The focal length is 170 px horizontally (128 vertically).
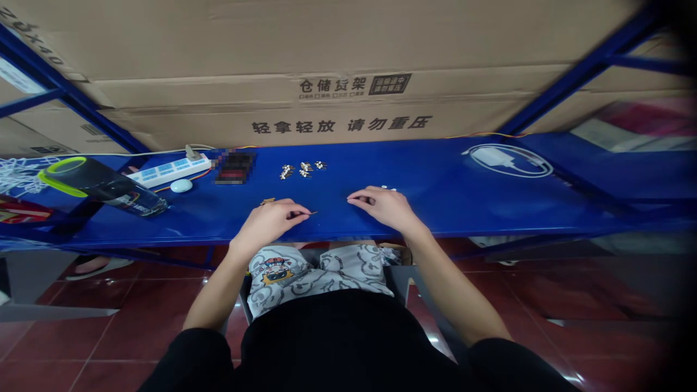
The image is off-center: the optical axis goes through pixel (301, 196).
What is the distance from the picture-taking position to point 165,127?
18.66 inches

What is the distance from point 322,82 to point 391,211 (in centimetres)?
37.5

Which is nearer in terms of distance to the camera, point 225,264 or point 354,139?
point 225,264

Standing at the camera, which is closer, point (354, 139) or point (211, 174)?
point (211, 174)

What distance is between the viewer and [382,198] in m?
0.312

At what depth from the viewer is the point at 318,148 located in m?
0.541

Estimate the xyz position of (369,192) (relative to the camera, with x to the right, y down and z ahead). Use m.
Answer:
(0.136, -0.010, 0.343)

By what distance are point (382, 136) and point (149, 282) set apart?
1.538m

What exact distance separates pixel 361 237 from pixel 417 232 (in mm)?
266

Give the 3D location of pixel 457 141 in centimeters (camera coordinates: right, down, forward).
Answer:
(47.8, -22.3, 52.6)

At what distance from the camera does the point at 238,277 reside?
0.931ft

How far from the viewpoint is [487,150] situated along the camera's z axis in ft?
1.485

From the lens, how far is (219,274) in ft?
0.920

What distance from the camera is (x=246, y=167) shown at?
492mm

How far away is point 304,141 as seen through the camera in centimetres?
53.6

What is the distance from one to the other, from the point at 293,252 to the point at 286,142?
0.474m

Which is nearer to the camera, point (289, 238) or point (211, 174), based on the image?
point (211, 174)

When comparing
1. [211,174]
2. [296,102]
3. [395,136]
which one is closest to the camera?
[296,102]

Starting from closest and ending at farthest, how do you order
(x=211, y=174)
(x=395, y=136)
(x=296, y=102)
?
(x=296, y=102), (x=211, y=174), (x=395, y=136)

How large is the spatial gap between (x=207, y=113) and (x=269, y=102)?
16.7 cm

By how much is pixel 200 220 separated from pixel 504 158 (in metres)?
0.821

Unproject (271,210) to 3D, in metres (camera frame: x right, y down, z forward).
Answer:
(-0.048, 0.031, 0.288)

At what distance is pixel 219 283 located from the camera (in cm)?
27.6
